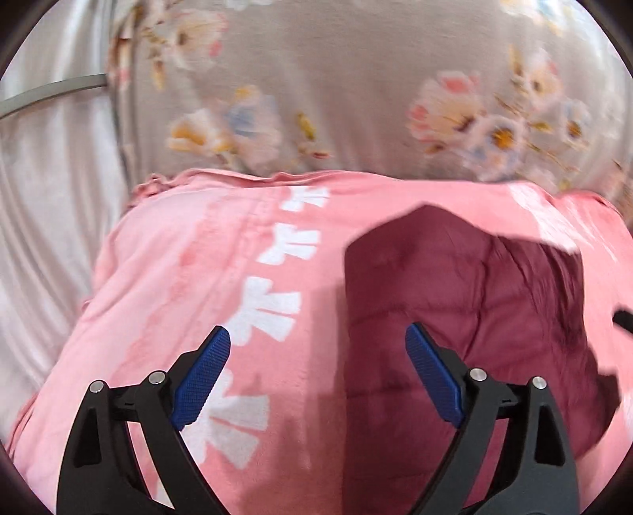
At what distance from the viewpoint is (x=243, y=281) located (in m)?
0.344

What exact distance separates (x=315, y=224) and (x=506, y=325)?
35.4 centimetres

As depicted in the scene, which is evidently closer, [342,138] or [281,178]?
[342,138]

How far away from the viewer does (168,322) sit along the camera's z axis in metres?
0.289

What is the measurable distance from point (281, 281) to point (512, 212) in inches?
20.27

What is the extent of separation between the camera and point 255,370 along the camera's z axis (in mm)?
229

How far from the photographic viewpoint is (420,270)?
18.8cm

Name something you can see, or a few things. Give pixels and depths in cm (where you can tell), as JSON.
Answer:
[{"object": "pale curtain", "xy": [44, 198]}, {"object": "pink blanket", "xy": [190, 285], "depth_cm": 34.5}, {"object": "dark red puffer jacket", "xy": [467, 309], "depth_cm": 16.0}, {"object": "grey flowered sheet", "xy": [336, 99], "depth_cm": 40.9}]

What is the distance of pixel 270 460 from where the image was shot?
153 millimetres

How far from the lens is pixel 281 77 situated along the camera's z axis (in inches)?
14.92

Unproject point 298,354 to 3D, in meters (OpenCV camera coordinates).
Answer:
(-0.019, 0.104, 0.247)

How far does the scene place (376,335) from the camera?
0.558 feet

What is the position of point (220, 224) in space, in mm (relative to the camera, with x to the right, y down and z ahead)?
(-166, -59, 401)

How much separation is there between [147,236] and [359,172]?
46.7cm

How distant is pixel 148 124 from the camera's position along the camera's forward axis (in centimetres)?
41.2

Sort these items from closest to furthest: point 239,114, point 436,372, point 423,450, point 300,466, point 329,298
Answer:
point 436,372 → point 423,450 → point 300,466 → point 329,298 → point 239,114

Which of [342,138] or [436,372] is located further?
[342,138]

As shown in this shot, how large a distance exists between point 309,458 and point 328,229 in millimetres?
355
